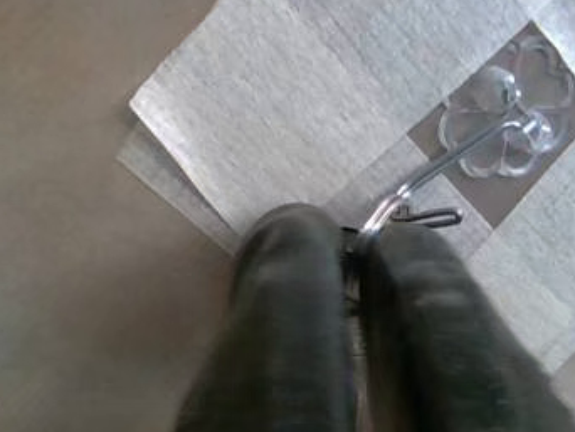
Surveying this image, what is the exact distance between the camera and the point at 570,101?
0.119 metres

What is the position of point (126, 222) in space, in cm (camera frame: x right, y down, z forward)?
(-2.5, 0.1, 10.4)

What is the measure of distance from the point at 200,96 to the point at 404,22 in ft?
0.109

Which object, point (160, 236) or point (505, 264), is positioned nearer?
point (160, 236)

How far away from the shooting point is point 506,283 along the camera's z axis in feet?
0.420

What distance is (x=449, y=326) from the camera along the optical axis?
68 mm

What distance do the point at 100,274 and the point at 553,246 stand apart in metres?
0.082

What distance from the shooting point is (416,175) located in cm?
11.5

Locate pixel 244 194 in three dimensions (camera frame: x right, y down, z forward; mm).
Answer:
(-7, -3, 108)

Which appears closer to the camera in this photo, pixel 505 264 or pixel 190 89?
pixel 190 89

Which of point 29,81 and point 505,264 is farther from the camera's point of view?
point 505,264

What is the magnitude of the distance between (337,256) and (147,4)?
45 millimetres

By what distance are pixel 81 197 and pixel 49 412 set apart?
0.038m

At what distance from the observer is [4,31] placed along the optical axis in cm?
9.1

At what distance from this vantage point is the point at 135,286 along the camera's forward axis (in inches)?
4.22

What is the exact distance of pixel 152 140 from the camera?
102 millimetres

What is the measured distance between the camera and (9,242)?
0.329 feet

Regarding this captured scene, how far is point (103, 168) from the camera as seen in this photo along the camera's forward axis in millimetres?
101

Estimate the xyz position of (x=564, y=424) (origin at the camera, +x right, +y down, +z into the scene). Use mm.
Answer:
(26, 20, 64)

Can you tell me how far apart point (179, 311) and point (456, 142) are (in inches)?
2.12
